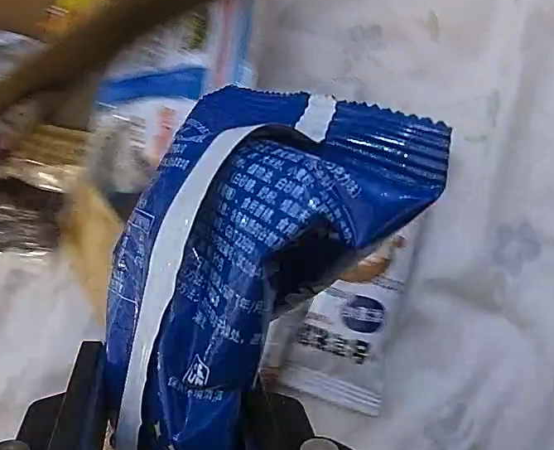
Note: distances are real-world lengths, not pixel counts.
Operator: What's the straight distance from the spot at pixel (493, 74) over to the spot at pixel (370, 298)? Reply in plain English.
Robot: The spot at pixel (493, 74) and the spot at pixel (370, 298) sit about 11.1 centimetres from each other.
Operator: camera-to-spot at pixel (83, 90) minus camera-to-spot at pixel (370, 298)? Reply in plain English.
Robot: The additional distance from the camera to the spot at pixel (83, 90), beyond the spot at pixel (370, 298), is 10.0 centimetres.
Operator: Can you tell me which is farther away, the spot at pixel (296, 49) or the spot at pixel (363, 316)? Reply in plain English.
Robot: Depth comparison of the spot at pixel (296, 49) and the spot at pixel (363, 316): the farther is the spot at pixel (296, 49).
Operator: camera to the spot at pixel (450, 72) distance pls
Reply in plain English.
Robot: In camera coordinates, the spot at pixel (450, 72) has a depth of 21.2 centimetres.
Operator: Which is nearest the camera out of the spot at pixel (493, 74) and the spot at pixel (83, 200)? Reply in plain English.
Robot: The nearer to the camera, of the spot at pixel (493, 74) and the spot at pixel (83, 200), is the spot at pixel (493, 74).
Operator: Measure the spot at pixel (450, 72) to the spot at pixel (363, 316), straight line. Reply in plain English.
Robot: The straight-line distance between the spot at pixel (450, 72) and the spot at pixel (363, 316) is 11.2 centimetres.
